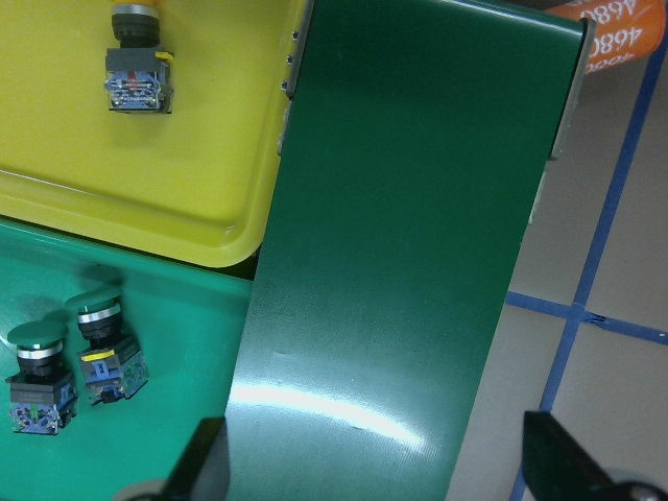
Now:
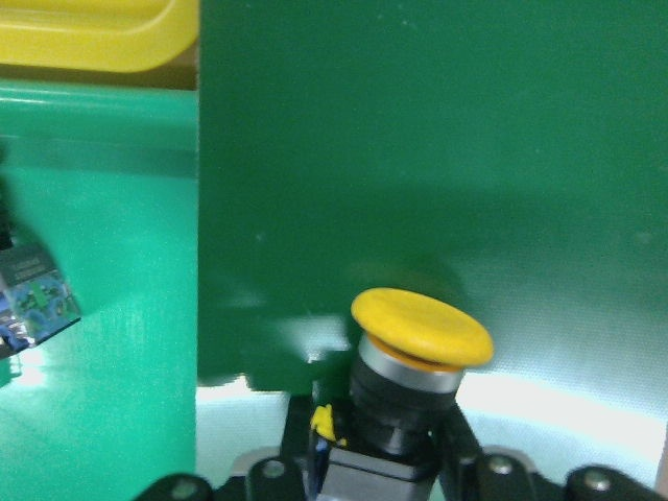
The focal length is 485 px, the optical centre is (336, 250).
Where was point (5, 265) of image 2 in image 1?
[119, 352]
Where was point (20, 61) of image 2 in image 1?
[152, 250]
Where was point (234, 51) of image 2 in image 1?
[267, 293]
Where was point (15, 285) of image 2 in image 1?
[122, 363]
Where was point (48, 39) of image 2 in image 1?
[169, 242]
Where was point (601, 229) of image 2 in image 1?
[424, 400]
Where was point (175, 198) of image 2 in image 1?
[217, 322]
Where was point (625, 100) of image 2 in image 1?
[441, 345]
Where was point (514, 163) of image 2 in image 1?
[387, 364]
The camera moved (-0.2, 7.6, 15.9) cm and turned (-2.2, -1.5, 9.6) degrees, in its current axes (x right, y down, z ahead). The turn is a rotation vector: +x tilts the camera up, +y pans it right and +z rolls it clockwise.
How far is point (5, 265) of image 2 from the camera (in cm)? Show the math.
Match in image 1: (119, 352)
Lens distortion: small
With the camera's turn undone = (119, 352) rotated by (2.2, 1.5, -9.6) degrees = (154, 365)
Shift in x = 154 - 5 = 149 px
Pixels from centre = 154 - 336 = -182 px
Depth = (focal length * move right - pixels from centre * move ahead) / shift = (485 * (-0.2) - (-182) * 15.9) / 149 = (-97 - (-2893.8)) / 149 = 2796.8 / 149 = 18.8 cm
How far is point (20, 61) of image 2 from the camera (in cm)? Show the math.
Match in image 1: (152, 250)
Lens distortion: small
With the camera's turn undone = (152, 250) rotated by (2.2, 1.5, -9.6) degrees = (167, 261)
Shift in y = 261 - 61 = 200 px
Pixels from centre = 261 - 250 = 11 px
Depth = (focal length * move down - pixels from centre * move ahead) / shift = (485 * 7.6 - 11 * 15.9) / 200 = (3686 - 174.9) / 200 = 3511.1 / 200 = 17.6 cm
